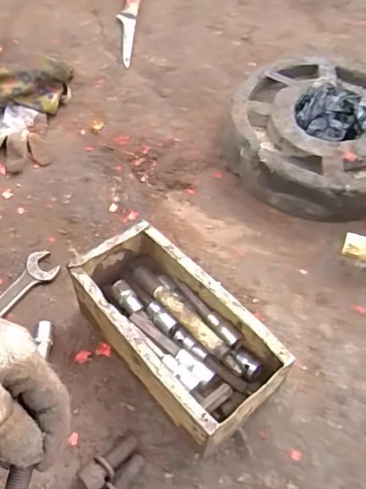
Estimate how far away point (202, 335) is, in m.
0.43
